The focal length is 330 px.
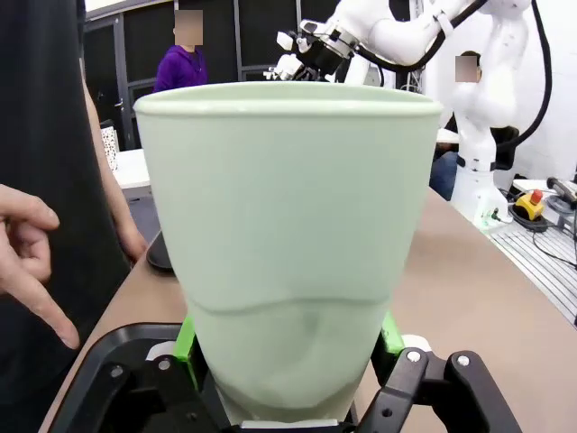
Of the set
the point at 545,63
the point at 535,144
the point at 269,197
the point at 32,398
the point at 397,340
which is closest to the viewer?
the point at 269,197

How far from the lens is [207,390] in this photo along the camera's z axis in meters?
0.262

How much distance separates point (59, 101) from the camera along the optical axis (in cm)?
31.0

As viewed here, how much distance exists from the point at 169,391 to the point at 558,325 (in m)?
0.423

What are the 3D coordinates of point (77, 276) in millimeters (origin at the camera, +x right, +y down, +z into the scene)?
(-271, 70, 358)

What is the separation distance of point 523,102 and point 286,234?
3269mm

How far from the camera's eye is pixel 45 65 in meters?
0.272

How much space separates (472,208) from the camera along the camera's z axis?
793mm

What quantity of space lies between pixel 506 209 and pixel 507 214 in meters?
0.021

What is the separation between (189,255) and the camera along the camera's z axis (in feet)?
0.252

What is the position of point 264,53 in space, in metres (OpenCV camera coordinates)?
(-0.305, -2.222, 3.915)

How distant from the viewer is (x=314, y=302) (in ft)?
0.255

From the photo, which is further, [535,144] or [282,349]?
[535,144]

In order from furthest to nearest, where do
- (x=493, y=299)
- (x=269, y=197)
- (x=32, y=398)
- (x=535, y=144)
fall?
(x=535, y=144) > (x=493, y=299) > (x=32, y=398) > (x=269, y=197)

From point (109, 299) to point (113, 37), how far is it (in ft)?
15.206

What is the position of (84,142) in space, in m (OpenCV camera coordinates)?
(-0.272, -0.107, 0.369)

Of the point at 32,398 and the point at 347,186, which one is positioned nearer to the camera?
the point at 347,186

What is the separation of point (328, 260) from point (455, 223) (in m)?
0.570

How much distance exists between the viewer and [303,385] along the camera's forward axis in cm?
9.6

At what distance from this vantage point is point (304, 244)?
0.225ft

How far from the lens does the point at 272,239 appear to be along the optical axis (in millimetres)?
68

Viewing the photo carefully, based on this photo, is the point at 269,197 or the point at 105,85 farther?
the point at 105,85

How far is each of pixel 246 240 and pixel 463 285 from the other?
406 mm
